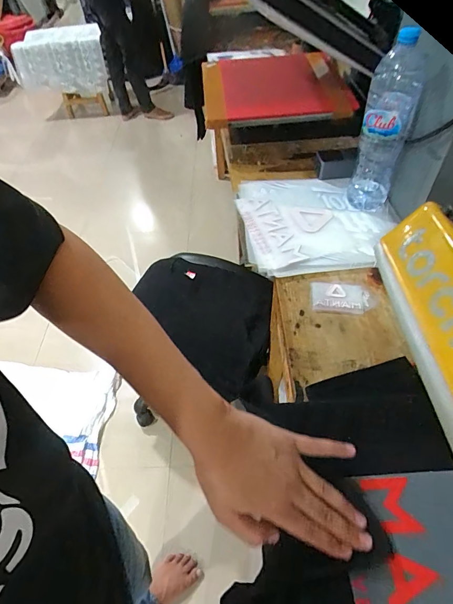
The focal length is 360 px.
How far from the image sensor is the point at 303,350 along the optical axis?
59.3cm

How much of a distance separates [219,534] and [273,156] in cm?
113.4

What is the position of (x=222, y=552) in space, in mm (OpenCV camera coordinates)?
(-13, 745, 1069)

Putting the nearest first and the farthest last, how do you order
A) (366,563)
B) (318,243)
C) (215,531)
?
(366,563) < (318,243) < (215,531)

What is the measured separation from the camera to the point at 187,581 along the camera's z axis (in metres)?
1.018

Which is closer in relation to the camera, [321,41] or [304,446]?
[304,446]

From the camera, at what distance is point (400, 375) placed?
54.0 centimetres

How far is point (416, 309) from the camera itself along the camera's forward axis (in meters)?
0.174

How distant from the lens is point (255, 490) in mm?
303

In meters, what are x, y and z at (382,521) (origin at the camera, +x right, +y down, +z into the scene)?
(0.142, 0.200, 0.328)

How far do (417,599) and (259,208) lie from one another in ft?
2.273

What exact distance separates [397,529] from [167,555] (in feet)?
3.226

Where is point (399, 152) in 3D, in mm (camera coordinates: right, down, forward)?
(335, -289, 696)

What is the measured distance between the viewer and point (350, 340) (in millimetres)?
601

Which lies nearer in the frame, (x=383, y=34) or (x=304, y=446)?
(x=304, y=446)

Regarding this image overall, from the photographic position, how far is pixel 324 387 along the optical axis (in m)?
0.556

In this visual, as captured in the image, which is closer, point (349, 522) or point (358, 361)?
point (349, 522)

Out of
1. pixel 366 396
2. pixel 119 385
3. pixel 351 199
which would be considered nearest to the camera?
pixel 366 396

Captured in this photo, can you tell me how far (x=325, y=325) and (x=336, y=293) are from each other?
0.238 ft

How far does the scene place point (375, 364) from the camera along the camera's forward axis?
568mm

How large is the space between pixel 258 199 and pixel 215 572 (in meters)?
1.041

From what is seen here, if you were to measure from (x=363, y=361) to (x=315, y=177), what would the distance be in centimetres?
49.1

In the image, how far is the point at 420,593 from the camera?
296 millimetres
